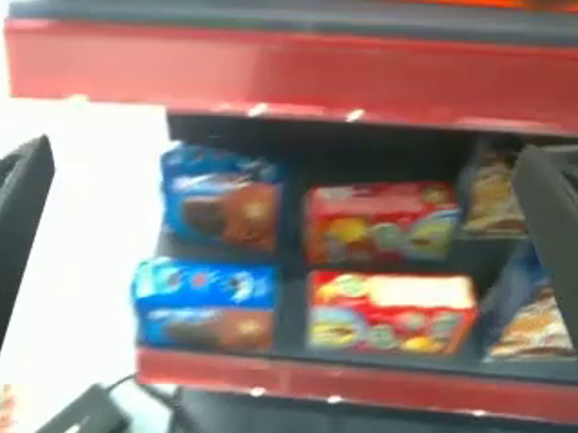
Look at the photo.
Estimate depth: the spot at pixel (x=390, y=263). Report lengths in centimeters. The spot at pixel (x=390, y=263) appears at a camera distance of 53.9 centimeters.
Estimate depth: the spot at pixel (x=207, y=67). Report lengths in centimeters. The spot at pixel (x=207, y=67) appears at a camera distance of 23.2 centimeters.
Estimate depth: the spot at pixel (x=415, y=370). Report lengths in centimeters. The spot at pixel (x=415, y=370) appears at a camera distance of 49.1 centimeters.
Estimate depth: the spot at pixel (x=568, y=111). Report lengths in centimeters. The spot at pixel (x=568, y=111) appears at a camera distance of 24.3 centimeters.
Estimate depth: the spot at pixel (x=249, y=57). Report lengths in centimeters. The spot at pixel (x=249, y=57) appears at a camera distance of 23.0 centimeters.
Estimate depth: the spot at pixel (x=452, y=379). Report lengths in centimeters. The spot at pixel (x=452, y=379) appears at a camera distance of 49.6 centimeters.
